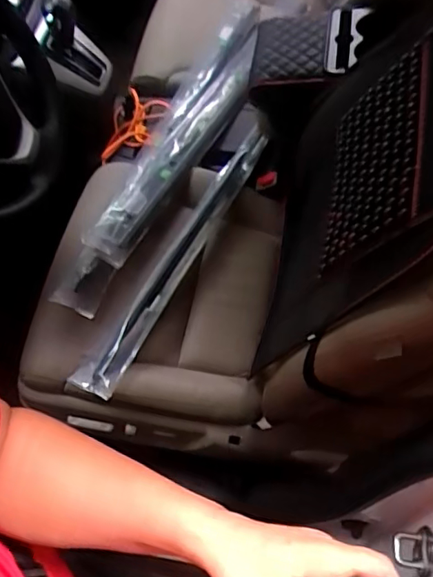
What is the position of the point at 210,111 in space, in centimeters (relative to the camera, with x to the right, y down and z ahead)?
(-1.2, -35.3, 109.1)

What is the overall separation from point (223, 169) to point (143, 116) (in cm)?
22.7

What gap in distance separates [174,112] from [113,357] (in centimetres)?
55.1

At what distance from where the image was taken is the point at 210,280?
1.00m

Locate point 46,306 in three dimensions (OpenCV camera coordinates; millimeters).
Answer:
(-278, 30, 875)

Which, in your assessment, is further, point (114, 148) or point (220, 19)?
point (220, 19)

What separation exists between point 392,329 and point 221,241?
0.55m

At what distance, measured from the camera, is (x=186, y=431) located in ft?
2.86

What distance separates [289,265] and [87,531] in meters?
0.72

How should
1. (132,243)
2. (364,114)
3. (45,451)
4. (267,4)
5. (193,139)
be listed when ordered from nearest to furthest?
(45,451), (364,114), (132,243), (193,139), (267,4)

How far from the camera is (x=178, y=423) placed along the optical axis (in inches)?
34.01

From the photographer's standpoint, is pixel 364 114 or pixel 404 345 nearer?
pixel 404 345

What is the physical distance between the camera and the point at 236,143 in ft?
3.50

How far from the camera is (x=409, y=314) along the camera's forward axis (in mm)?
510

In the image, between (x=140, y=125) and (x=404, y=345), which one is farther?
(x=140, y=125)

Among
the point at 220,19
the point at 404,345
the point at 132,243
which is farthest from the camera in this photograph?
the point at 220,19

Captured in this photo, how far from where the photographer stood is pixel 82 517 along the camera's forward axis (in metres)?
0.40

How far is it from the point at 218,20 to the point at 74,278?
0.72m

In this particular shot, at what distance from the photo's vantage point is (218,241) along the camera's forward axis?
1036 mm

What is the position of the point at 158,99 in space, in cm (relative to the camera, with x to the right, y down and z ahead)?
(-12.1, -39.4, 114.1)

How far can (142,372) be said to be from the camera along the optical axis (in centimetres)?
85.7

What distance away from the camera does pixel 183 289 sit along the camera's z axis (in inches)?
37.96

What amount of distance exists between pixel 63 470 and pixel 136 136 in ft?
2.70
